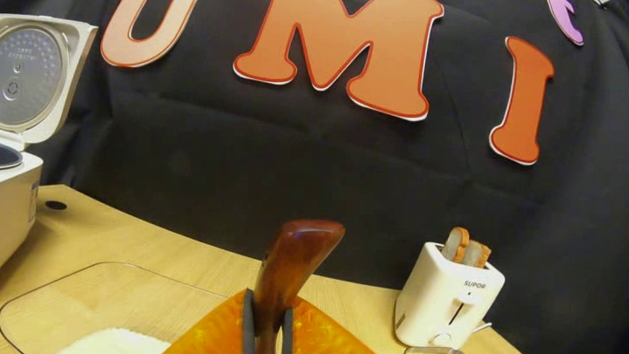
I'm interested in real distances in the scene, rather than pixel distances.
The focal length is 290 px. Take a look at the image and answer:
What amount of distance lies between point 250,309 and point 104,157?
59.1 centimetres

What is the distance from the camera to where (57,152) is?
17.50 inches

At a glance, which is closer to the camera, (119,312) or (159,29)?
(119,312)

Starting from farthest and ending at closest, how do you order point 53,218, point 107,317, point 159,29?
point 159,29 → point 53,218 → point 107,317

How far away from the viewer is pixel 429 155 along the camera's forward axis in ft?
1.597

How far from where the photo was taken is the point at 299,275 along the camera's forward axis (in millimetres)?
102

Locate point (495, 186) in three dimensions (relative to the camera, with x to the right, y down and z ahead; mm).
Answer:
(379, 23, 495)

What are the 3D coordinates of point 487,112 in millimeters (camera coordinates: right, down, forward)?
(354, -139, 472)

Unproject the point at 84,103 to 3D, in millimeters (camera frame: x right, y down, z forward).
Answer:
(-494, -186, 439)

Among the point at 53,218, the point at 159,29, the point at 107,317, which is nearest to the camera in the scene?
the point at 107,317

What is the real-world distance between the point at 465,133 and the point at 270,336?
515 millimetres

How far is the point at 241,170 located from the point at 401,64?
1.207 feet

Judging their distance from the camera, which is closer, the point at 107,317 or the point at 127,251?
the point at 107,317

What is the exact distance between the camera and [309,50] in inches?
17.91

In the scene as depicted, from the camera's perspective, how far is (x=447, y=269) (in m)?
0.327

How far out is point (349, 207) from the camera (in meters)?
0.510

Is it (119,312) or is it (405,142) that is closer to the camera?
(119,312)

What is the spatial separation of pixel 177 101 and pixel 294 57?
24.1 cm

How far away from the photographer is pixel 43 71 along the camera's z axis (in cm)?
24.8

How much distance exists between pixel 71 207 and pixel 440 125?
793mm

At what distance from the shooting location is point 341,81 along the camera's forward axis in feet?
1.528

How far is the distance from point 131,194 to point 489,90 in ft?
2.620

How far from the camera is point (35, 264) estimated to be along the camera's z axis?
0.719 feet
